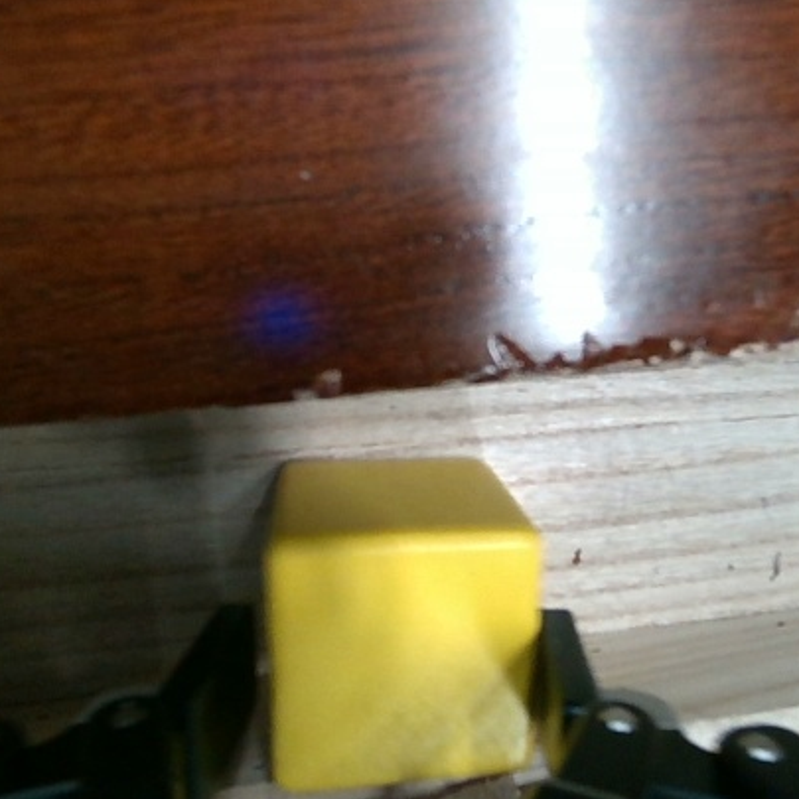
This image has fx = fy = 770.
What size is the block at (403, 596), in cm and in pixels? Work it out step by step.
Real span ≈ 6.5 cm
Edges: (400, 459), (408, 779)
Span in pixels = sqrt((408 - 400)^2 + (779 - 459)^2) = 320 px
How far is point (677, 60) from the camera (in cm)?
9.0
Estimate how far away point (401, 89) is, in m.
0.085
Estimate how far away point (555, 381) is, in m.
0.185
